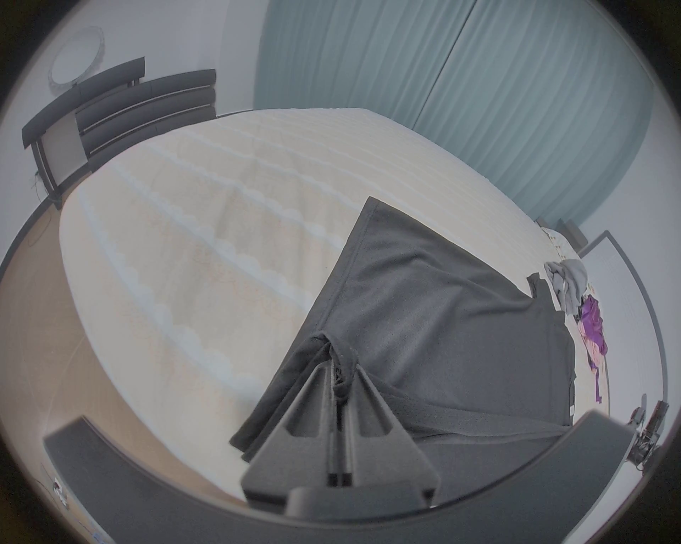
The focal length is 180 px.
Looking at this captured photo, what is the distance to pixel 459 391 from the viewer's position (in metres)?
0.130

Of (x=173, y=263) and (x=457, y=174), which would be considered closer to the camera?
(x=173, y=263)

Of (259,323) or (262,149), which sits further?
(262,149)

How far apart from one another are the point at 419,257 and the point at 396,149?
0.441 metres

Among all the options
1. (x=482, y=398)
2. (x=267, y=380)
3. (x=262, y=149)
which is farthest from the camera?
(x=262, y=149)

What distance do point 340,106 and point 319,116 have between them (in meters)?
1.095

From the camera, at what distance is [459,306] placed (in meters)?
0.187

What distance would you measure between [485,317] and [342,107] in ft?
5.709

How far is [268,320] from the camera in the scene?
130 mm

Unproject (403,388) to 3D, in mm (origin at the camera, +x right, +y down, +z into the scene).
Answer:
(48, 89, 122)

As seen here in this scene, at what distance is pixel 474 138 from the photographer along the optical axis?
3.161ft

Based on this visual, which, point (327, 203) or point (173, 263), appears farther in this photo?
point (327, 203)

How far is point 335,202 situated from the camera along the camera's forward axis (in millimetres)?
231

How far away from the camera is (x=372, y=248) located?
0.644ft

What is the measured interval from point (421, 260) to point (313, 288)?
133 millimetres

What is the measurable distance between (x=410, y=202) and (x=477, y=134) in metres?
1.390

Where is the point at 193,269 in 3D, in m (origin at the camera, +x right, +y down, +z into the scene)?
(-0.122, -0.002, 0.129)

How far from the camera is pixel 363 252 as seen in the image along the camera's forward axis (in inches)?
7.48

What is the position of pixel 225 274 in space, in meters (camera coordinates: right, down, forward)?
(-0.095, 0.002, 0.138)

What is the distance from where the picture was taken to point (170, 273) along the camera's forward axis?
12.0 cm

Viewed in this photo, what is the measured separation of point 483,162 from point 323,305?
166.4 centimetres

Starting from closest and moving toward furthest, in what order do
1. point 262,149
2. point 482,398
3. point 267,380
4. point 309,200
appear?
point 267,380, point 482,398, point 309,200, point 262,149

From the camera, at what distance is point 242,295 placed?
134 millimetres
